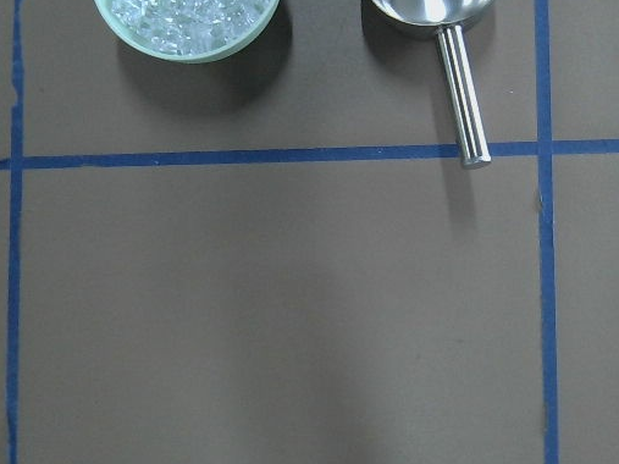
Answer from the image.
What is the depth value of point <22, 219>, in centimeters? 44.5cm or so.
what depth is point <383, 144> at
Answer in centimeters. Looks like 41.3cm.
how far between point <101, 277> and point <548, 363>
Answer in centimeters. ~33.5cm
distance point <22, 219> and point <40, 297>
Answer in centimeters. About 6.2cm, straight-line.
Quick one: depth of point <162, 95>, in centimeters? That's 43.3cm.
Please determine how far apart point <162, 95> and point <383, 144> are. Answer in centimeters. Around 17.3cm.
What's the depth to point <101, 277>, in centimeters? Estimated at 43.7cm.
